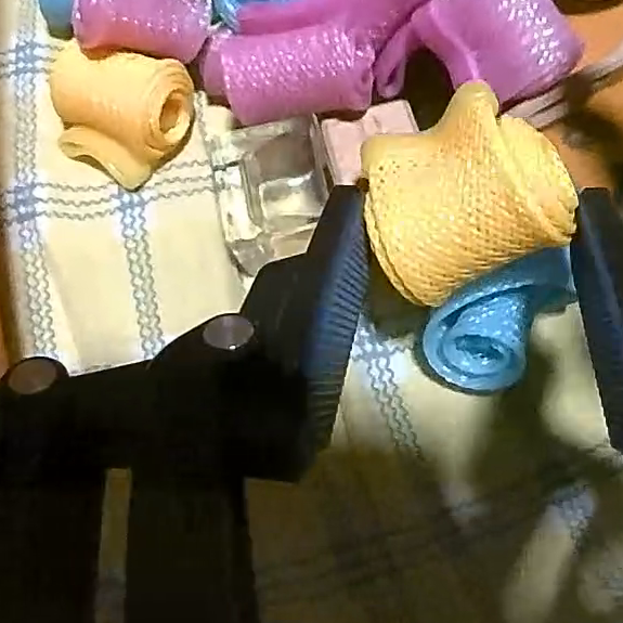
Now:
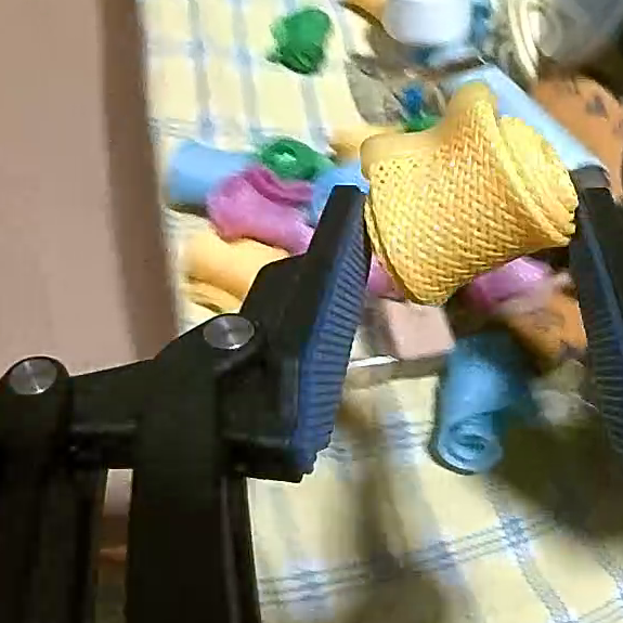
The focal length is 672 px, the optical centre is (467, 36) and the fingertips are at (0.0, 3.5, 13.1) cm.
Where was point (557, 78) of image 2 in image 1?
out of view
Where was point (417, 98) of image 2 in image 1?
out of view
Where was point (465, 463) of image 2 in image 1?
[467, 381]
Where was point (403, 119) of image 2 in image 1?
out of view
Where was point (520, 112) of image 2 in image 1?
out of view
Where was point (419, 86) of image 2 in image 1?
out of view
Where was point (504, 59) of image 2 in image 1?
out of view
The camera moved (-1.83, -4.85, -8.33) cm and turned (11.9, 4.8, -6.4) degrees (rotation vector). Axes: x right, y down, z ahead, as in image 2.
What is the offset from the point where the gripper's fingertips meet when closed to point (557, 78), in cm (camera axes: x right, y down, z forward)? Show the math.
Match in image 1: out of view, so can't triangulate
Depth: about 32.9 cm
Right of the camera = (x - centre x) * depth / focal length = (557 - 467) * 32.9 / 672 = 4.4 cm
Down from the camera = (y - centre y) * depth / focal length = (78 - 36) * 32.9 / 672 = 2.1 cm
From the fingertips = (right, down, depth) - fingertips = (4.4, 2.1, 32.9) - (0.0, 3.5, 13.1) = (4.4, -1.4, 19.8) cm
Is that point where the fingertips would close? no
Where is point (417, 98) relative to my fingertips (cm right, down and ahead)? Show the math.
Match in image 1: out of view, so can't triangulate
Depth: about 30.8 cm
Right of the camera = (x - centre x) * depth / focal length = (417 - 467) * 30.8 / 672 = -2.3 cm
Down from the camera = (y - centre y) * depth / focal length = (98 - 36) * 30.8 / 672 = 2.8 cm
From the fingertips = (right, down, depth) - fingertips = (-2.3, 2.8, 30.8) - (0.0, 3.5, 13.1) = (-2.3, -0.7, 17.7) cm
Is that point where the fingertips would close? no
